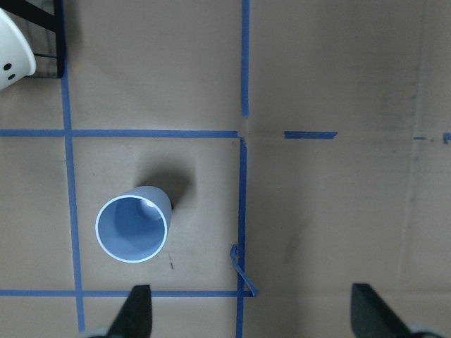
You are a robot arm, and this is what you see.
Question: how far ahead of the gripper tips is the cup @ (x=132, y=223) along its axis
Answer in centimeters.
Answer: 27.4 centimeters

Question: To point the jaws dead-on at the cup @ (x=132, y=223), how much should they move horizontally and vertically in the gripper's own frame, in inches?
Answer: 5.5 inches left; 1.7 inches down

